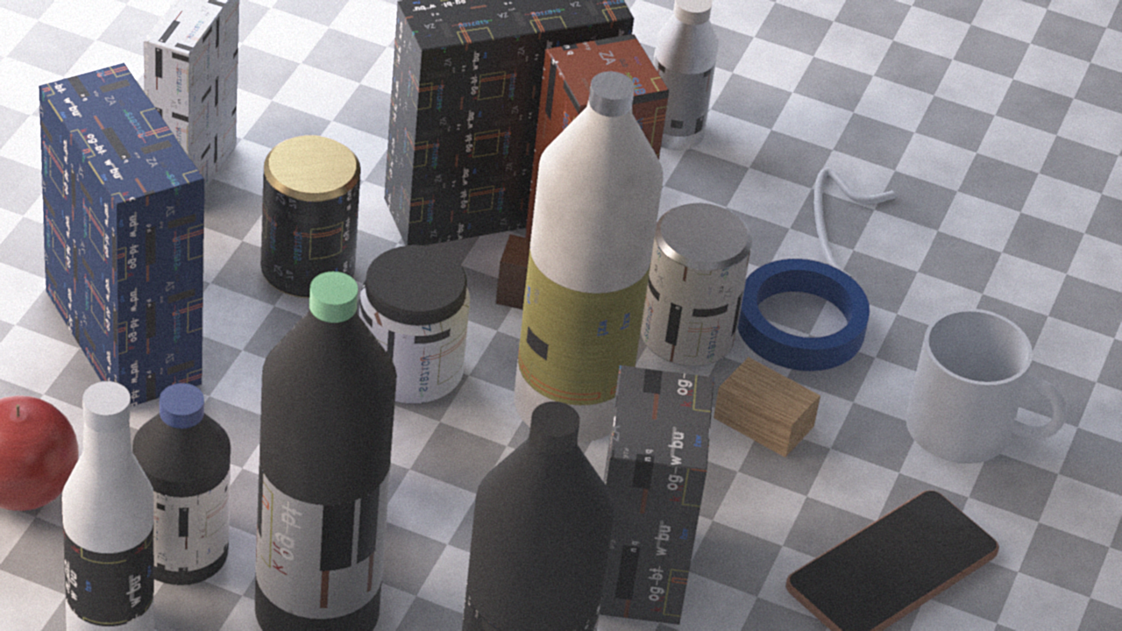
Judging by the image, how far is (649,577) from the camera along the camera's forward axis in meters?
2.18

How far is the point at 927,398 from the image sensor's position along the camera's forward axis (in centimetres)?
232.7

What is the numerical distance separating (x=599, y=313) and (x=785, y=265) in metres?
0.27

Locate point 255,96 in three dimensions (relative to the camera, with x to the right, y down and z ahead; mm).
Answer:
(-253, -181, 2582)

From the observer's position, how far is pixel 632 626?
220.5cm

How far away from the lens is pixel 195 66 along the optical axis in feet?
7.80

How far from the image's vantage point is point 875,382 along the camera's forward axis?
240.4cm

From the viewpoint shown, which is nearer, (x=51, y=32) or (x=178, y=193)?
(x=178, y=193)

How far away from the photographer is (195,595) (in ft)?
7.18

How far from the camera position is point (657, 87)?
7.634 feet

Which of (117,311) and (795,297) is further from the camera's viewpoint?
(795,297)

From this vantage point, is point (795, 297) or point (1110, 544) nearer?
point (1110, 544)

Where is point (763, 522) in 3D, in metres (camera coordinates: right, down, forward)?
(0.149, 0.152, 2.288)

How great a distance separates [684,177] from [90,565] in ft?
2.29

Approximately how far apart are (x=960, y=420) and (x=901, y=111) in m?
0.41

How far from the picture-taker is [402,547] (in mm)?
2239

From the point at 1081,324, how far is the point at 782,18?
42.5 centimetres
